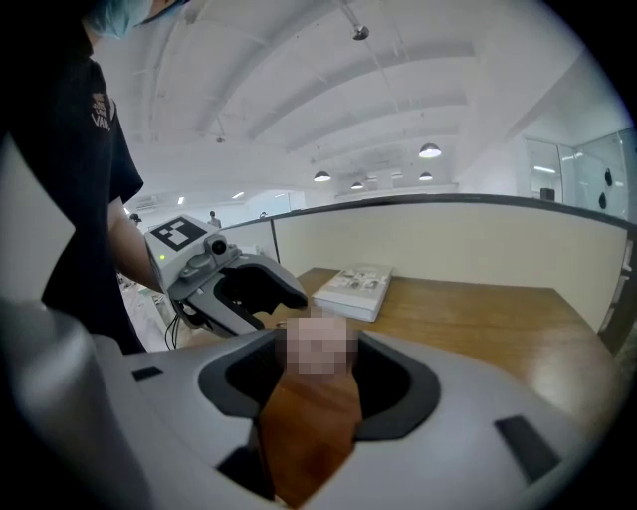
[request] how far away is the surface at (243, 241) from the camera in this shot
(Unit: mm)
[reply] It's roughly 1071 millimetres from the lens.
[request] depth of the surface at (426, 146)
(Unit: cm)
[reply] Roughly 241.5 centimetres from the viewpoint.
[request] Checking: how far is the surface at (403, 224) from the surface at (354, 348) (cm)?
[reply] About 46.6 centimetres apart.
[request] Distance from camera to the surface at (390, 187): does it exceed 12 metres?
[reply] nope
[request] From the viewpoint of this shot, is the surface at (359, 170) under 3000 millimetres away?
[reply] nope
